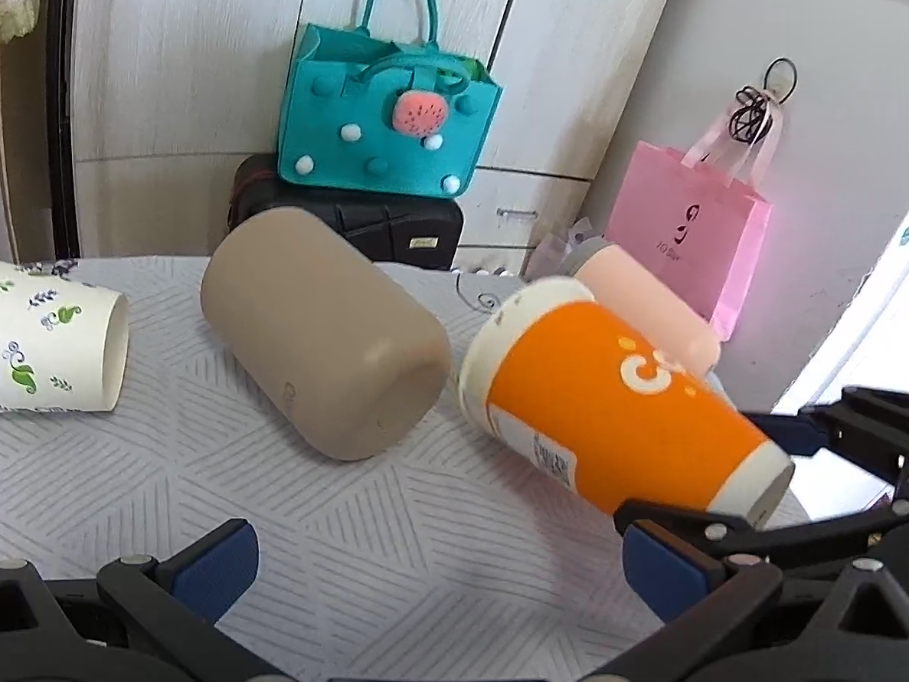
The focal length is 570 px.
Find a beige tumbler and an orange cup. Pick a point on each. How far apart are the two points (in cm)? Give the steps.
Beige tumbler: at (325, 348), depth: about 21.9 cm
Orange cup: at (612, 394), depth: about 20.4 cm
Difference across the image: about 10.9 cm
Depth difference = 21.9 - 20.4 = 1.5 cm
Distance = sqrt(difference across the image^2 + depth difference^2) = sqrt(10.9^2 + 1.5^2) = 11.0 cm
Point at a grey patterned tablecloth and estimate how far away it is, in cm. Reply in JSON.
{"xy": [45, 516], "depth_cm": 18.8}
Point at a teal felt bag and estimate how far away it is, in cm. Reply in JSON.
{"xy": [386, 122], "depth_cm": 72.5}
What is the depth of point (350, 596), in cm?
21.0
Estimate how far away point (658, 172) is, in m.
0.919
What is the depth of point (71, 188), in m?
0.779
